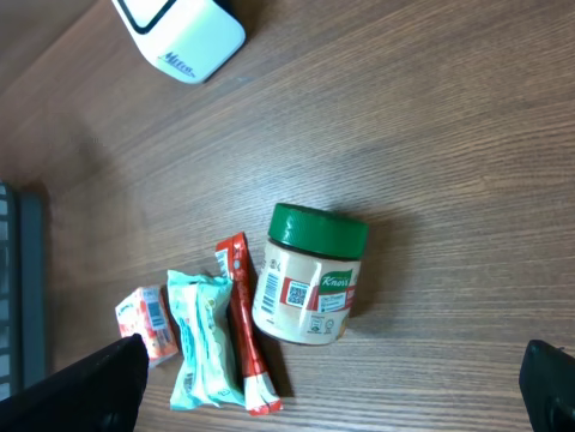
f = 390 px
If someone who confuses left with right were asked to point at the object on the left here, which would they point at, the round green lid or the white barcode scanner?
The round green lid.
If a cursor that belongs on the white barcode scanner sat on the round green lid instead, which way would it be off, right or left?
Right.
With y measured downward from the top of the image, whose center has the lower y number, the white barcode scanner or the round green lid?
The white barcode scanner.
